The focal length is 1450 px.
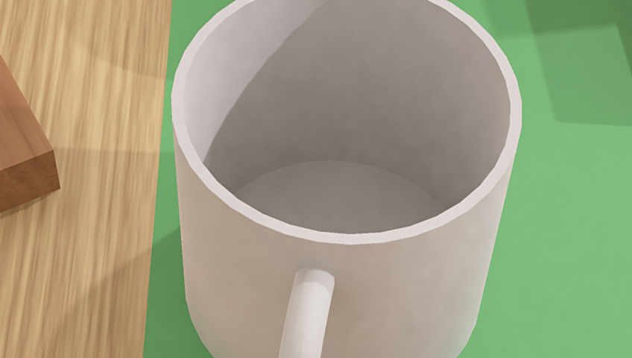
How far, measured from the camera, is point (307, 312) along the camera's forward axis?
349mm

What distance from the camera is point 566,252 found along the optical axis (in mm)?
454

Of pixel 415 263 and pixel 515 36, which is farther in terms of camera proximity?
pixel 515 36

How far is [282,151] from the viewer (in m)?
0.458

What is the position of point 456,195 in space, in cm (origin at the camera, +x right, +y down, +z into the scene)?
(4.3, 0.5, 44.6)

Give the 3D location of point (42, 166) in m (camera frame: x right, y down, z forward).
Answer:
(-0.085, -0.004, 0.450)

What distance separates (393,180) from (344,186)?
16 millimetres

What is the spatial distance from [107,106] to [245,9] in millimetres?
103

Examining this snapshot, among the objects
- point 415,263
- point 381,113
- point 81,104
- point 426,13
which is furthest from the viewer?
point 81,104

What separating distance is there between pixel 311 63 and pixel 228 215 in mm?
84

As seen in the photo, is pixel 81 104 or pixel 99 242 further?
pixel 81 104

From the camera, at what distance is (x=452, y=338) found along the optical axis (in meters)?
0.413

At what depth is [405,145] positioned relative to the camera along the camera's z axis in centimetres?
45.2

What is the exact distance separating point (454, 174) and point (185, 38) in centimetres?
11.7

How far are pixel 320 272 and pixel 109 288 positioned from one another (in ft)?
0.347

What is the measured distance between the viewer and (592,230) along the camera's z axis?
0.460 meters

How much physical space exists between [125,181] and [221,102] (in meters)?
0.063

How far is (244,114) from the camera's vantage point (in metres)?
0.433

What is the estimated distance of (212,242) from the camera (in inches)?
14.83

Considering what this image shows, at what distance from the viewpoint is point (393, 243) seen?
1.154ft

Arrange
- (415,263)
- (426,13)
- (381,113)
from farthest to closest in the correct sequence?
1. (381,113)
2. (426,13)
3. (415,263)

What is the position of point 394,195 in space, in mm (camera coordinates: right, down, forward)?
(25, 5, 460)
